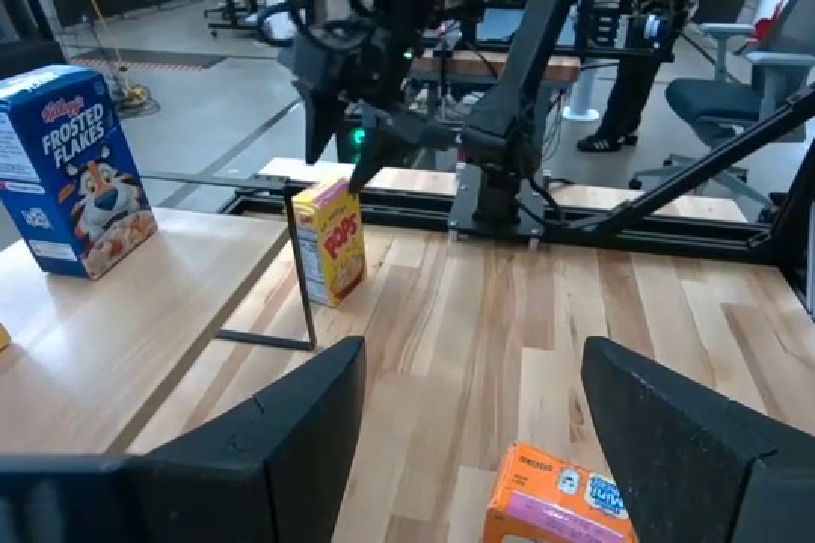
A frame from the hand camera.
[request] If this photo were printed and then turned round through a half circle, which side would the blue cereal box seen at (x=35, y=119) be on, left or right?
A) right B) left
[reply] A)
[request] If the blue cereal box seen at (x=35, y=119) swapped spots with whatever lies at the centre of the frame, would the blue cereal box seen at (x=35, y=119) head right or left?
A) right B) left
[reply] A)
